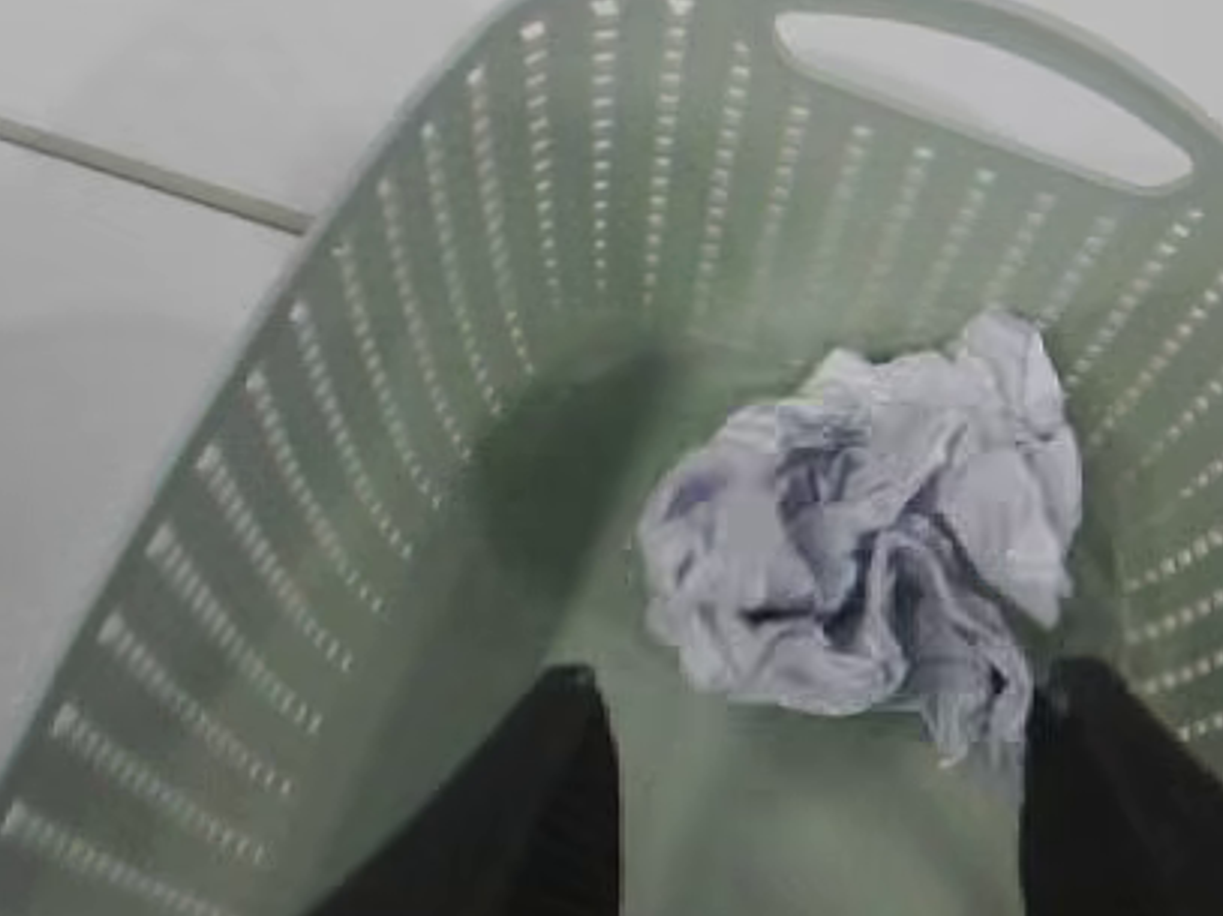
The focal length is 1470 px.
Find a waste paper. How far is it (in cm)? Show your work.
Position in the image: (866, 530)
Edges: (687, 453), (1067, 566)
Size in the image = sqrt((1067 - 687)^2 + (566 - 453)^2) = 396 px
Real size: about 6.6 cm
Depth = focal length * real size / size in the image = 1470 * 6.6 / 396 = 24.5 cm
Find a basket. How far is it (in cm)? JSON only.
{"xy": [461, 277], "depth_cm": 23.6}
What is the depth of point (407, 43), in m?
0.316
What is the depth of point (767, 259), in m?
0.270
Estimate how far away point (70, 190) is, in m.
0.287
